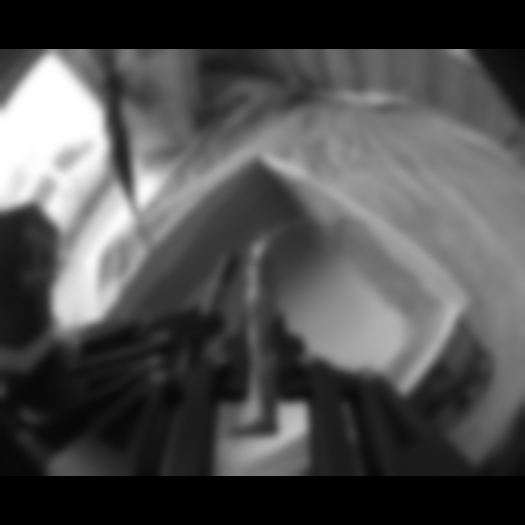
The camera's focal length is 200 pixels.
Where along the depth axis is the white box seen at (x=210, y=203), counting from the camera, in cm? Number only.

19.6

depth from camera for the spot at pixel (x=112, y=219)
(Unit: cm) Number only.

53.9

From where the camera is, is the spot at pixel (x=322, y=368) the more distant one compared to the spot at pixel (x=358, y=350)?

No

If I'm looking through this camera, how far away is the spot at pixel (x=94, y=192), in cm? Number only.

285.2

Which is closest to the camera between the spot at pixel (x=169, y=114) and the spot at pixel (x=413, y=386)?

spot at pixel (x=413, y=386)

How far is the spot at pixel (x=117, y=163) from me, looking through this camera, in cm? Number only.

41.1

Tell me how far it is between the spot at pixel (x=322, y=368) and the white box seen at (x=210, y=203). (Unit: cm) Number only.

18.0

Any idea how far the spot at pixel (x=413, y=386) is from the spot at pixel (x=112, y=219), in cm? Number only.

78.1

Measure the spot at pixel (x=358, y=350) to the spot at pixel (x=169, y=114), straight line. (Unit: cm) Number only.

71.8

